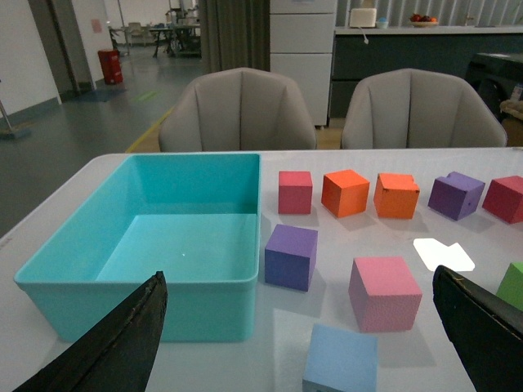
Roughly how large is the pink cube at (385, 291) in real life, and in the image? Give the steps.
Real size ≈ 8.5 cm
Endpoints: (385, 256), (385, 331)
Apparent size = 331 - 256 = 75 px
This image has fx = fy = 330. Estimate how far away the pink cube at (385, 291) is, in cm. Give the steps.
Depth = focal length × real size / apparent size = 330 × 8.5 / 75 = 37.4 cm
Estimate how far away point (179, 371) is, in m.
0.339
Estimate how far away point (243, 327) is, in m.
0.350
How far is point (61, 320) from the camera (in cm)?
34.1
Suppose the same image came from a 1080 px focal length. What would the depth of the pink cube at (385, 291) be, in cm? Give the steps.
Depth = focal length × real size / apparent size = 1080 × 8.5 / 75 = 122.4 cm
